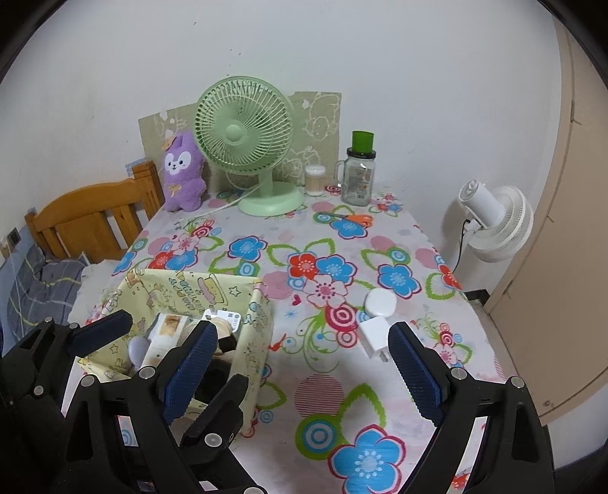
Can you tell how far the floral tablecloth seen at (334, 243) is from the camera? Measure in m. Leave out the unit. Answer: 0.457
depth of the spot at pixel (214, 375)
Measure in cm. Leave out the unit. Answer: 21.3
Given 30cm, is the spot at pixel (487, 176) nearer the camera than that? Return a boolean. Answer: False
